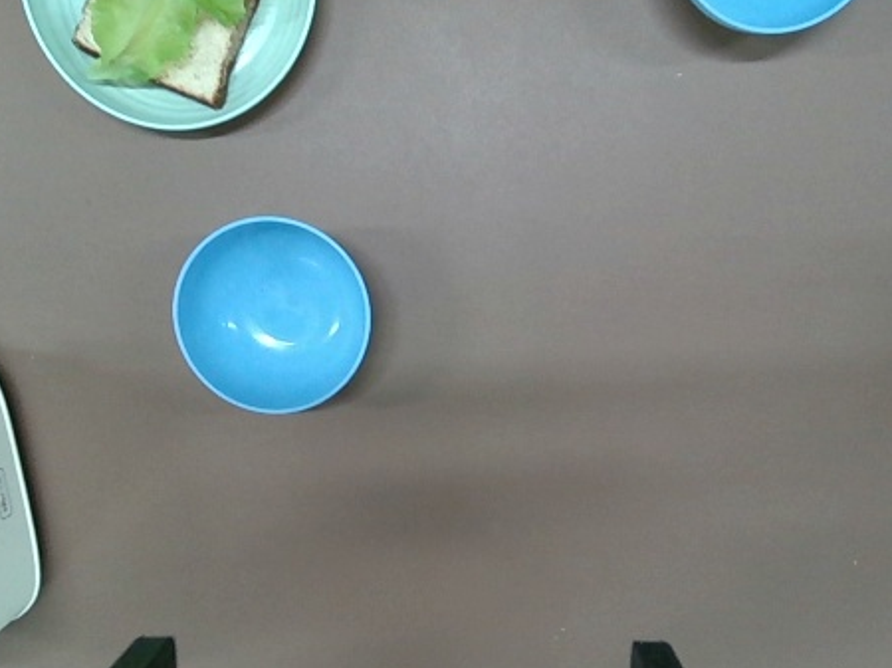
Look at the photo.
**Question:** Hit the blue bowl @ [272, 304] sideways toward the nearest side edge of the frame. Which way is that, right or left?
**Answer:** left

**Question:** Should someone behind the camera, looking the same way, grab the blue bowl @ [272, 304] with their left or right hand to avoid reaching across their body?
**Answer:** left

